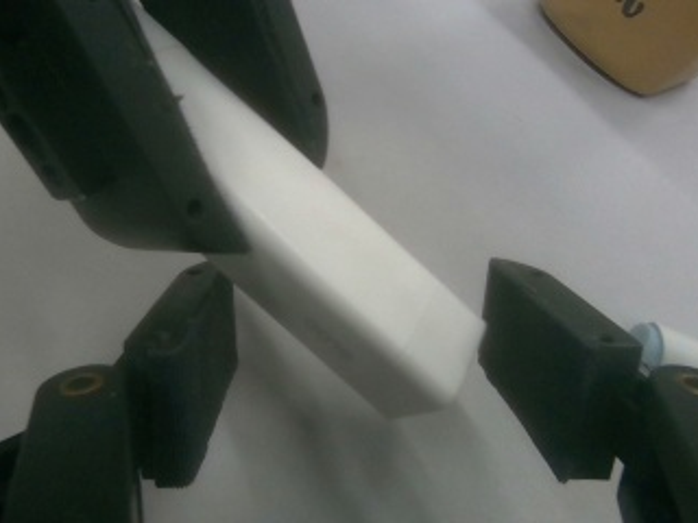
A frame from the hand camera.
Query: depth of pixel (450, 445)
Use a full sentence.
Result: From the viewpoint of this photo, pixel (450, 445) is 11 cm away.
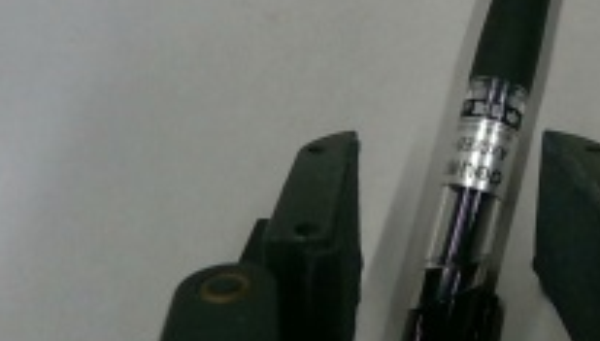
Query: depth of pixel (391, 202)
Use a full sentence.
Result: From the viewpoint of this photo, pixel (391, 202) is 12 cm away.
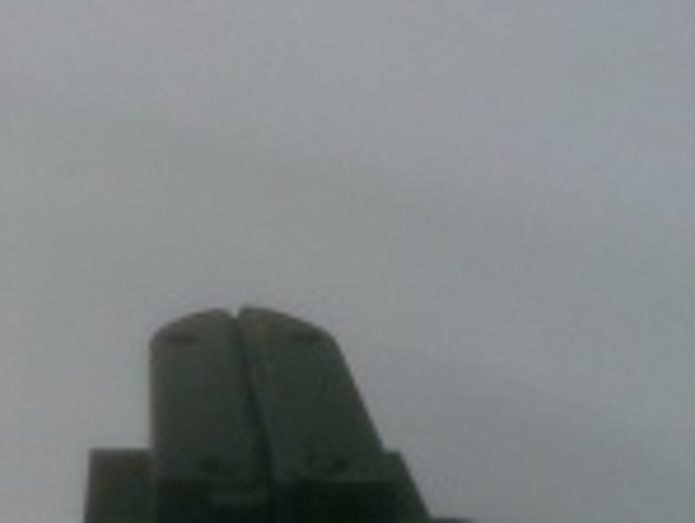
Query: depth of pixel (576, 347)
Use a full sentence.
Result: From the viewpoint of this photo, pixel (576, 347) is 18 cm away.
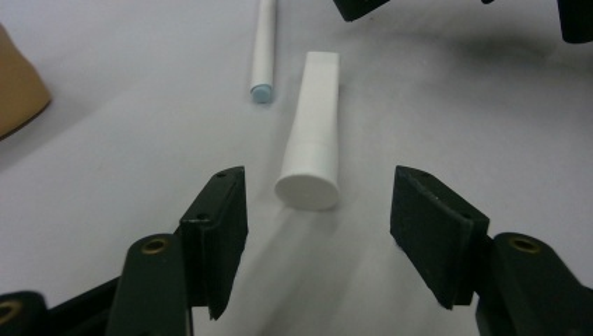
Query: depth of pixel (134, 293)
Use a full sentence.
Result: From the viewpoint of this photo, pixel (134, 293) is 5 cm away.
